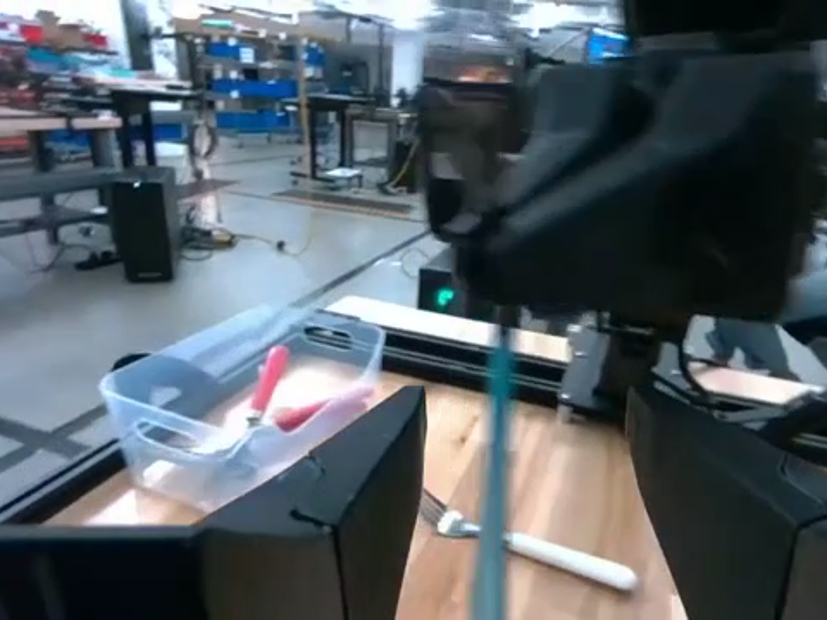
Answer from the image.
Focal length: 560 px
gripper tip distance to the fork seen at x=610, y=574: 30.2 cm
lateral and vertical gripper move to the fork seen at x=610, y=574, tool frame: 7.2 cm to the right and 22.7 cm down
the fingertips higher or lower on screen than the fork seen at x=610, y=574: higher
